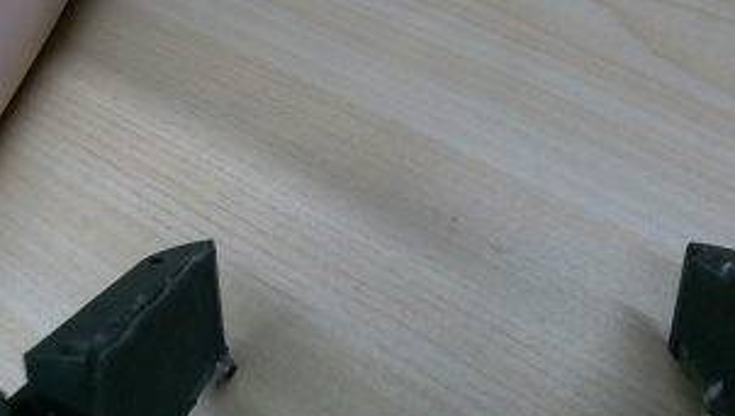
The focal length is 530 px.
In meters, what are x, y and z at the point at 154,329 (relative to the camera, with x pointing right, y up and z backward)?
(-0.027, -0.016, -0.069)

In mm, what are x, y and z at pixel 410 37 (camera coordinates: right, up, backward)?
(12, 48, -151)

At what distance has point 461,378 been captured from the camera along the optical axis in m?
0.10

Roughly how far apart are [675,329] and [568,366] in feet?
0.07

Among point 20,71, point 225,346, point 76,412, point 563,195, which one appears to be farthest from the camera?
point 20,71

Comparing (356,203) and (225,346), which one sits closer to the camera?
(225,346)

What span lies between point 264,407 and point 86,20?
0.13 meters

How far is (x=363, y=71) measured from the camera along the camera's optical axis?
14.7 cm

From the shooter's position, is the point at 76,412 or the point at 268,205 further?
the point at 268,205

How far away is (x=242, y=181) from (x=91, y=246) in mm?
38

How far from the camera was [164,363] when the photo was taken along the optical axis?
72 millimetres

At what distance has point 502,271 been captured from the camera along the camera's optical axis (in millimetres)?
116

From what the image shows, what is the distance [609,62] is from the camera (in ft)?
0.47

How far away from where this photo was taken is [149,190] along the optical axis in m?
0.13

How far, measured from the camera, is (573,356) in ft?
0.35

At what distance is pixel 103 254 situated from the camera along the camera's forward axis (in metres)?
0.13

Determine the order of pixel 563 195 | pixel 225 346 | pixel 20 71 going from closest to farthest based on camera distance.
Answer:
pixel 225 346 < pixel 563 195 < pixel 20 71

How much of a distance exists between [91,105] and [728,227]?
0.17m

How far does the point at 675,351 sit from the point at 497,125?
6.7 centimetres

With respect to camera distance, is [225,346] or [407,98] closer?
[225,346]

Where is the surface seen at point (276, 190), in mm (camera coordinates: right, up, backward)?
(-22, 4, -131)

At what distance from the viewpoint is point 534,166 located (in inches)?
5.06
